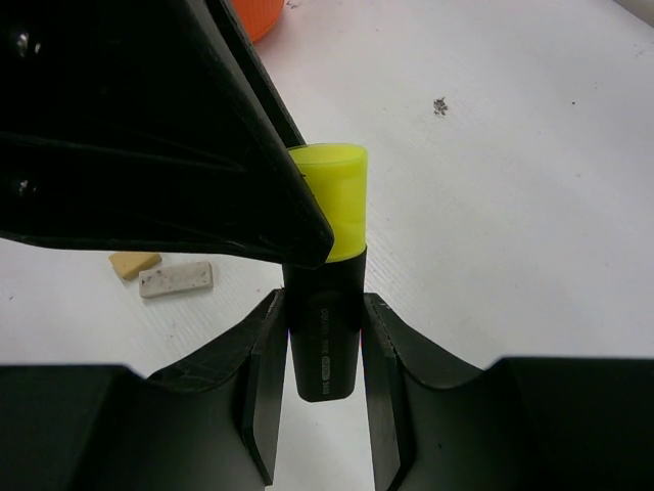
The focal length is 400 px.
From the lens, the highlighter located at (325, 338) is about 5.3 inches away.
Point (362, 215) appears at a camera distance of 4.9 inches.
The camera is separated from point (645, 139) by 14.8 inches.
